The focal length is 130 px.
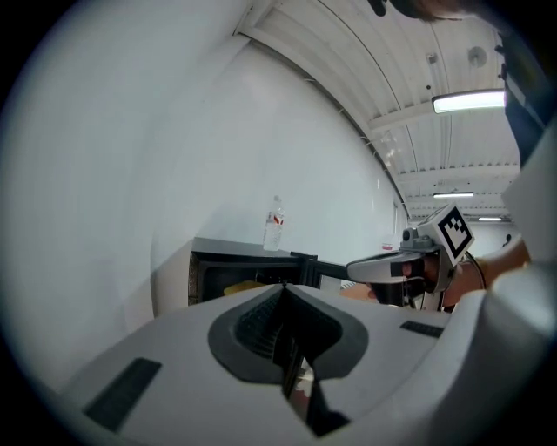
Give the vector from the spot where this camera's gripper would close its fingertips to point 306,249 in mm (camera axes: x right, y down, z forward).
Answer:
(194, 164, 863)

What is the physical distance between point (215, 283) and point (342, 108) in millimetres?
2219

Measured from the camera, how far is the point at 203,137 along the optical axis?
0.550 m

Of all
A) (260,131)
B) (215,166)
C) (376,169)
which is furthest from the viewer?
(376,169)

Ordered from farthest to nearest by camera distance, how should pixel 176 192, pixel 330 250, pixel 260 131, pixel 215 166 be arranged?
pixel 330 250 → pixel 260 131 → pixel 215 166 → pixel 176 192

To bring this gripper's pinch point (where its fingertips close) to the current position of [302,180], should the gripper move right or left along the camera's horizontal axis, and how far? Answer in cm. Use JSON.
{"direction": "right", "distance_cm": 15.6}

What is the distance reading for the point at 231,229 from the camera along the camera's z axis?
2.163ft

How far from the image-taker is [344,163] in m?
1.304

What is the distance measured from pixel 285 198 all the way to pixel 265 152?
1.056ft

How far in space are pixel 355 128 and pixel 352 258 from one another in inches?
73.86

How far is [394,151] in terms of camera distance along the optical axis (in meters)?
1.875

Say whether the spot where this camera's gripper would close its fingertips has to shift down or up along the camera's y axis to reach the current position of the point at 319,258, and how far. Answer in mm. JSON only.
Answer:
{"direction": "down", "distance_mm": 263}

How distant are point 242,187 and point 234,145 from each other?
245mm

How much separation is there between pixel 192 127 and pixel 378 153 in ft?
9.062

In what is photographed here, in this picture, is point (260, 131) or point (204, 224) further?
point (260, 131)

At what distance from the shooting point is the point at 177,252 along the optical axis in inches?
19.68

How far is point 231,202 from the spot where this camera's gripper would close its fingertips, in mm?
624

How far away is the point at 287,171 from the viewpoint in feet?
2.830

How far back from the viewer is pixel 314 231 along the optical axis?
101.8cm

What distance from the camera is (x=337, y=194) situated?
1200mm

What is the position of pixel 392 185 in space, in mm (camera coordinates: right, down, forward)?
(2979, -935, 2818)

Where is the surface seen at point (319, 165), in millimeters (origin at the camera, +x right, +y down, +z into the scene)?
(340, -482, 1055)

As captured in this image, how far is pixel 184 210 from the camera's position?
1.712 ft

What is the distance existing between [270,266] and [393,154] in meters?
3.166

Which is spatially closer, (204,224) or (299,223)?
(204,224)

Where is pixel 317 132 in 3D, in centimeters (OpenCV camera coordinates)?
(33.9, -81.1, 105.1)
